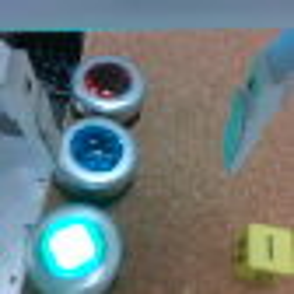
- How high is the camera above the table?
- 29.7 cm.
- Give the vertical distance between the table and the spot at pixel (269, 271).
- 3.0 cm.
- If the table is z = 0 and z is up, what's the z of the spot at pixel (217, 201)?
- 0.0 cm.
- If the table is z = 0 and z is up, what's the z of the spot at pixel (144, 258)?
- 0.0 cm.
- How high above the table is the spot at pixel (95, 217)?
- 3.6 cm.
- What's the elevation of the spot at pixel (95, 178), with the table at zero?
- 3.9 cm.
